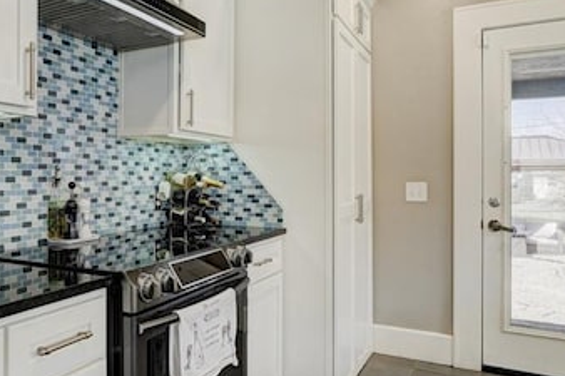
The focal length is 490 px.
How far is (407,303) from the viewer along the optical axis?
11.5 ft

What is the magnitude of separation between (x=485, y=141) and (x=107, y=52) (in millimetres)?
2347

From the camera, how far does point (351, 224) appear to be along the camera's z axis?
3001 mm

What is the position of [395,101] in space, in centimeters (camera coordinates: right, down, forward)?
(74, -59, 351)

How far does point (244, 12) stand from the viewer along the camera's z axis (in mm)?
2743

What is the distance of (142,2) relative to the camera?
1698 mm

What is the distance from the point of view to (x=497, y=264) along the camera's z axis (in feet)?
10.9

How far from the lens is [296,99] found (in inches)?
104

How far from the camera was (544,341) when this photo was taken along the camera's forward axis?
3234 millimetres

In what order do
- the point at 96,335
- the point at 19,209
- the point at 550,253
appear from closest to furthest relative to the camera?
the point at 96,335
the point at 19,209
the point at 550,253

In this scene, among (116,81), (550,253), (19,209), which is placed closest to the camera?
(19,209)

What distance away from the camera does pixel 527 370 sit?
3.27 meters

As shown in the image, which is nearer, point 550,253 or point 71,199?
point 71,199

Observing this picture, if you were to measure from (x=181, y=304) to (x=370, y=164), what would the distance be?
85.0 inches

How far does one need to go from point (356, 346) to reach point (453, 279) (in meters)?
0.78

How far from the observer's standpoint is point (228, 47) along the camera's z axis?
268cm

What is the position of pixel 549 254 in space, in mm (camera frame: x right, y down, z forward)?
(1538, 392, 3221)

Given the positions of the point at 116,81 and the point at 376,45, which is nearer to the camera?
the point at 116,81

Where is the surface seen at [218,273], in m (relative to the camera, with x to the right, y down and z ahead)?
(-0.25, 0.32, 1.85)

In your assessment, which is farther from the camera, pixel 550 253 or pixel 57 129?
pixel 550 253

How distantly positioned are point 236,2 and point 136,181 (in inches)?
45.6

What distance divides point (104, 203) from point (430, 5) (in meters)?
2.50

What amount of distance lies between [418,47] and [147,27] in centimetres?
208
